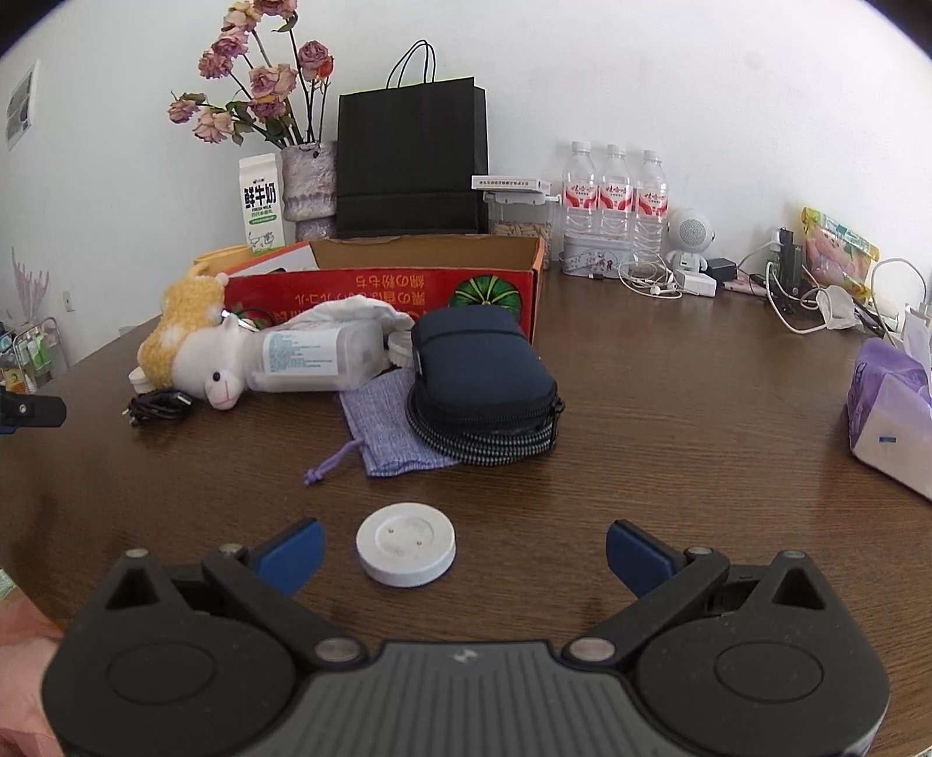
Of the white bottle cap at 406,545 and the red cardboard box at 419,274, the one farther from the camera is the red cardboard box.
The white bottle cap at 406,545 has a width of 4 cm.
